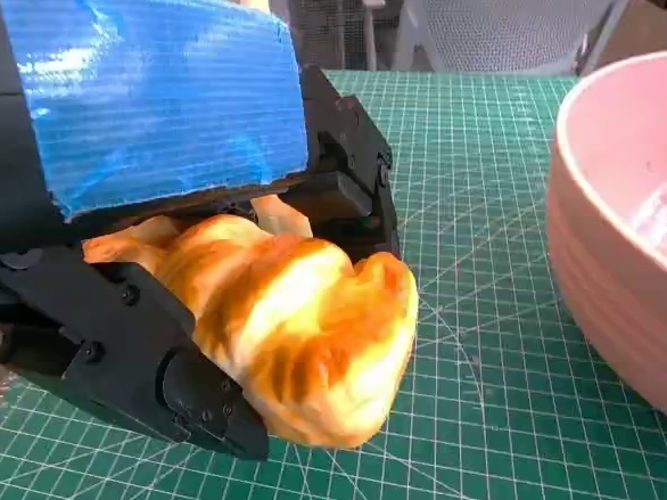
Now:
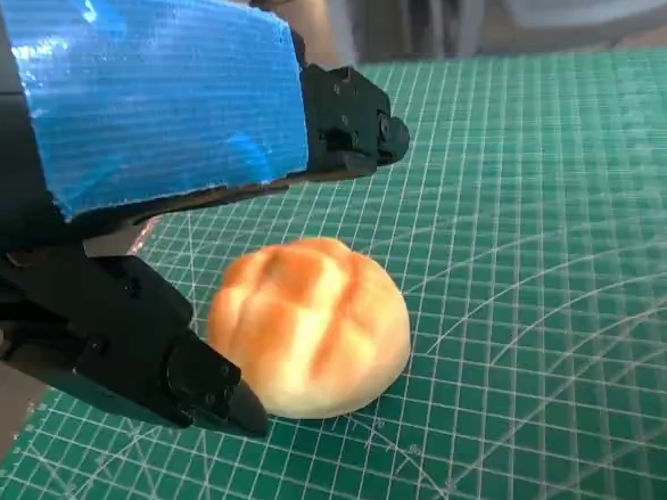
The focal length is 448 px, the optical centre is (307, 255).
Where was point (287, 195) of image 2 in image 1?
hidden
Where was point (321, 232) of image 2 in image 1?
hidden
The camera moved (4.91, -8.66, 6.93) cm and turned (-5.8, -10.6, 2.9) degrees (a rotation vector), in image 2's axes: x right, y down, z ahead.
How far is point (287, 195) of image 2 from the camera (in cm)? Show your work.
Match in image 1: hidden, so can't triangulate
Depth ≈ 26.4 cm
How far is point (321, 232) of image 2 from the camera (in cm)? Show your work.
Match in image 1: hidden, so can't triangulate
Depth ≈ 23.9 cm
